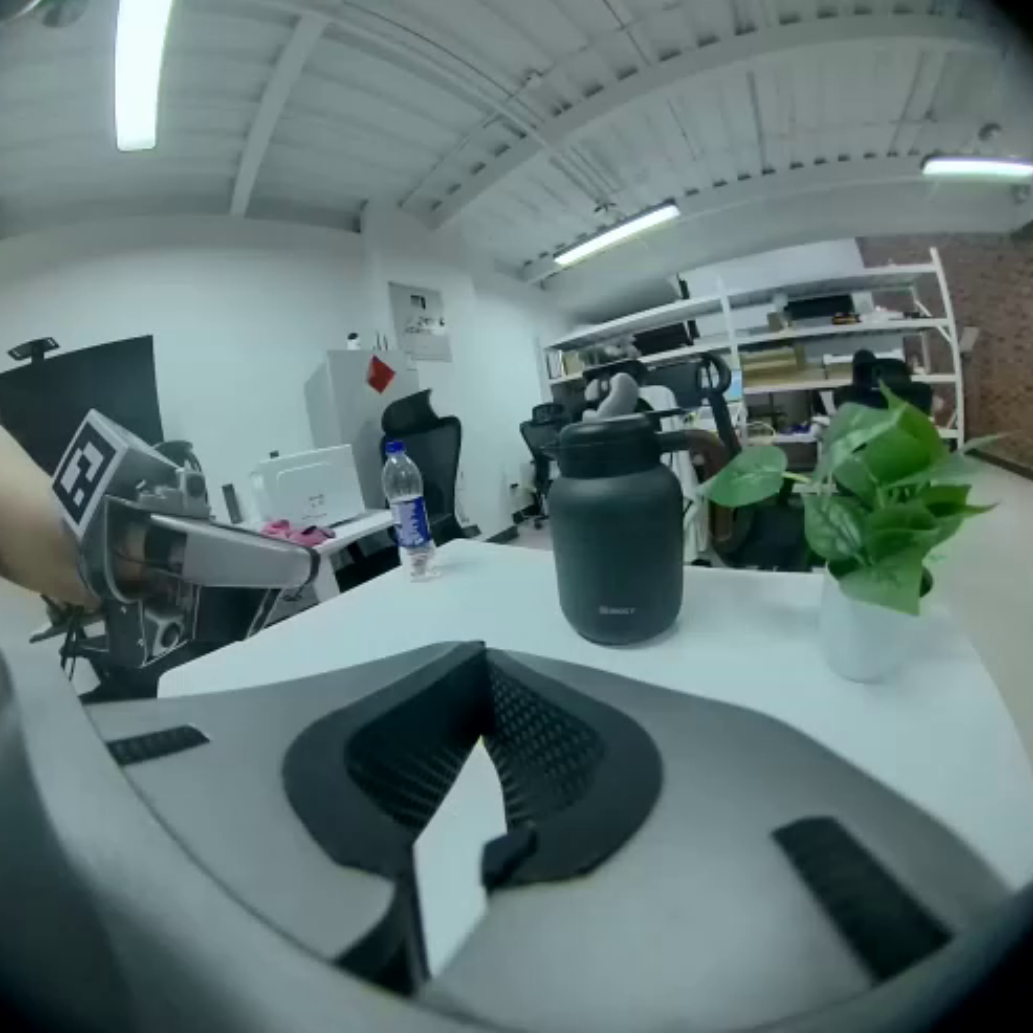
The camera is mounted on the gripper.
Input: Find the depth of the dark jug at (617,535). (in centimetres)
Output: approximately 26 cm
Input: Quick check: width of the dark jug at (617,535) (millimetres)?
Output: approximately 121 mm
